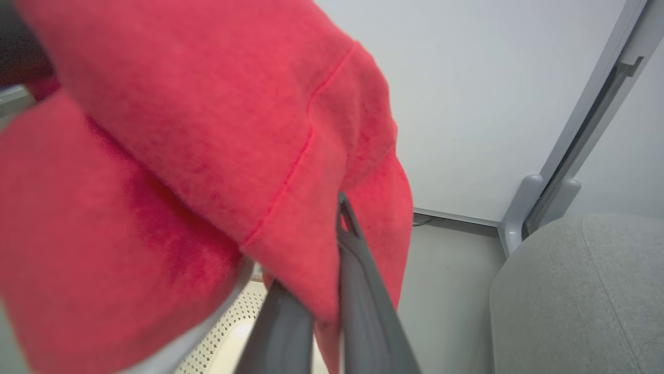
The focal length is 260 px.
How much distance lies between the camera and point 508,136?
1.723 feet

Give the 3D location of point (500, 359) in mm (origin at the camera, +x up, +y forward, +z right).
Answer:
(-258, 360, 252)

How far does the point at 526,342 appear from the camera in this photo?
31.0 centimetres

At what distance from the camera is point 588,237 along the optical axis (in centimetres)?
30.6

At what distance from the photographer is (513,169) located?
1.851 ft

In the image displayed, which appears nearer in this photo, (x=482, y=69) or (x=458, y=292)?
(x=482, y=69)

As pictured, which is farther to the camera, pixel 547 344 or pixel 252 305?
pixel 252 305

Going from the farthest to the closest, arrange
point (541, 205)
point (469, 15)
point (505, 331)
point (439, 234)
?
point (439, 234) > point (541, 205) > point (469, 15) > point (505, 331)

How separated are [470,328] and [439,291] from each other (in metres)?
0.095

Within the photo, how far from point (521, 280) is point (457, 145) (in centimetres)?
30.6

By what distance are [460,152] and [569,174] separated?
0.237 m

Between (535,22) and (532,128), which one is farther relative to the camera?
(532,128)

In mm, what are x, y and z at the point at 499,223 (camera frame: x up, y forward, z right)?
(-101, 664, 451)

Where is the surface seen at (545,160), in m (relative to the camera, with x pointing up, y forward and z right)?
(0.054, 0.532, 0.467)

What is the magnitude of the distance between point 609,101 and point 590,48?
0.364ft

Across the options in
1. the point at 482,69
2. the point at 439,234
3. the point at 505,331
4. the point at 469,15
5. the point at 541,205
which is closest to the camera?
the point at 505,331

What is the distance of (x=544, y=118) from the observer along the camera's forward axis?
0.483 meters

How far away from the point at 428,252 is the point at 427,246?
1.6 cm

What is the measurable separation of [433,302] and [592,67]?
1.800ft

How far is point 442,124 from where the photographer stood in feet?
1.810

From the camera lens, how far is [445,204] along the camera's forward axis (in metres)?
0.676

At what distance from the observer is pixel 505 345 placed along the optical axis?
0.359 m

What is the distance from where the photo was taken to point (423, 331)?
53.1cm
